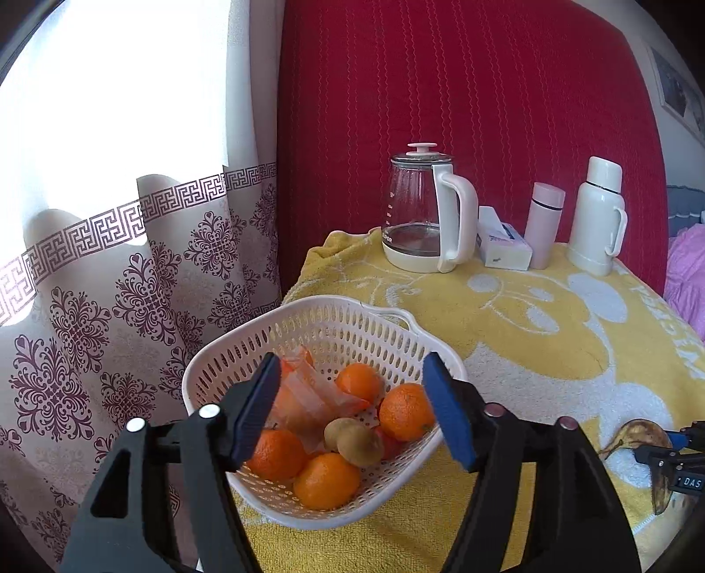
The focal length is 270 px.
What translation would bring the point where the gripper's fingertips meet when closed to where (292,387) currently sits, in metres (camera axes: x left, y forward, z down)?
(0.041, 0.051, 0.036)

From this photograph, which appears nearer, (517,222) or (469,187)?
(469,187)

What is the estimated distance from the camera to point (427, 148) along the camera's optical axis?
38.7 cm

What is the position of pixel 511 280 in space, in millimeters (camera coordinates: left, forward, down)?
(-266, 391, -13)

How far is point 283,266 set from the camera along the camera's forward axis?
3.182 feet

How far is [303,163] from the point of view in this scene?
0.835m

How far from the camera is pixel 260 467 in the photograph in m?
0.130

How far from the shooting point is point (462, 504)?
5.23 inches

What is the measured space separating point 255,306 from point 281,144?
0.558 metres

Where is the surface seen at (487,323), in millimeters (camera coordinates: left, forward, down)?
(-172, 306, 44)

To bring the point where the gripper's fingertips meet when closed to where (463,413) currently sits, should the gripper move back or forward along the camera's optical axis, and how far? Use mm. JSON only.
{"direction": "back", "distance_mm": 61}

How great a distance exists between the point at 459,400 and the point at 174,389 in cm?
47.4

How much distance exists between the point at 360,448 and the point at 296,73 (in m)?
1.069

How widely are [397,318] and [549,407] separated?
181 mm

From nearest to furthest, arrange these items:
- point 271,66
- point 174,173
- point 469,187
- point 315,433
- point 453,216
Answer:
point 315,433 < point 469,187 < point 453,216 < point 174,173 < point 271,66

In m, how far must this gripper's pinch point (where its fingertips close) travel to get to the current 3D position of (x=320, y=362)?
0.134

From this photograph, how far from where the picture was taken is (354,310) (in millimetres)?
242

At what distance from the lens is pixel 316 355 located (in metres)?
0.256

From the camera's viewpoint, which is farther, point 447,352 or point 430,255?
point 430,255

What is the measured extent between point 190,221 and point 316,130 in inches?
21.76

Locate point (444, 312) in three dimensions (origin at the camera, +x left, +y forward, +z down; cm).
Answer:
(-12.0, 33.0, 3.1)

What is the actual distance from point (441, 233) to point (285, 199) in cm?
65.6

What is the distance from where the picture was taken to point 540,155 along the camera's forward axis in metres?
0.666

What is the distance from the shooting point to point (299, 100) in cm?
76.6

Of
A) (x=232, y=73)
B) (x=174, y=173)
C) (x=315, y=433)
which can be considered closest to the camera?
(x=315, y=433)

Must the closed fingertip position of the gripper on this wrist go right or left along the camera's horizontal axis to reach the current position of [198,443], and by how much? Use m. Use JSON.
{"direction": "left", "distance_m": 0.041}
